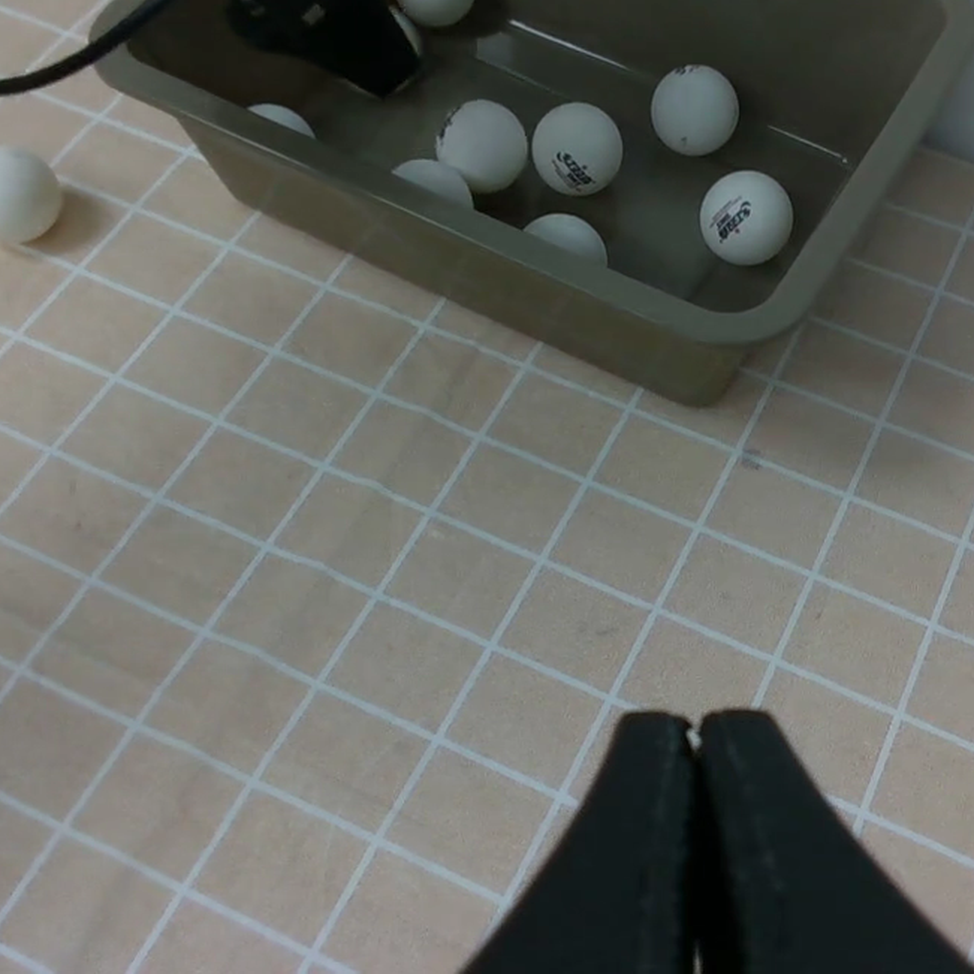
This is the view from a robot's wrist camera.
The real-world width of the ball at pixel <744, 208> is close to 38 millimetres.
